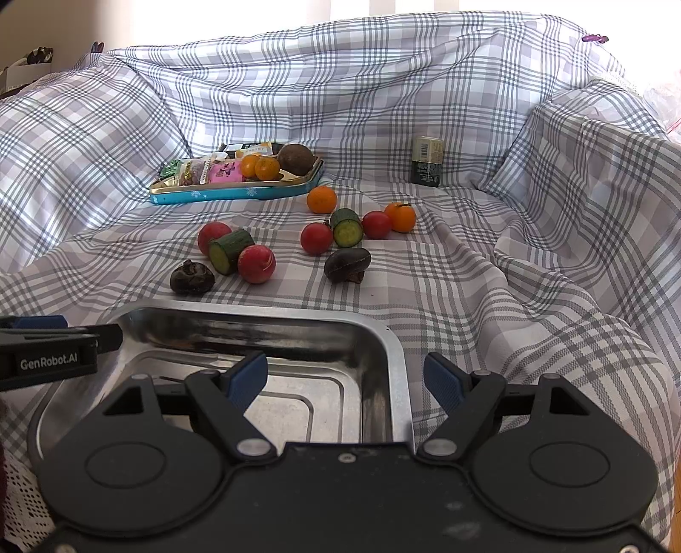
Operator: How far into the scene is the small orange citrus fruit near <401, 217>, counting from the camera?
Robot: Approximately 37.0 cm.
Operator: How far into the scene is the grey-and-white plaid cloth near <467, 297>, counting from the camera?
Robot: Approximately 28.1 cm.
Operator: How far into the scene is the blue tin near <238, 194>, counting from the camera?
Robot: Approximately 45.9 cm.
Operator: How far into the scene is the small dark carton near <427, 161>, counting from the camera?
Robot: Approximately 53.1 cm.
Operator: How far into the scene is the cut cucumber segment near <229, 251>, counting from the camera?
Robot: Approximately 28.9 cm.
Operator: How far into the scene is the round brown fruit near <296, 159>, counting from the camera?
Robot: Approximately 48.8 cm.
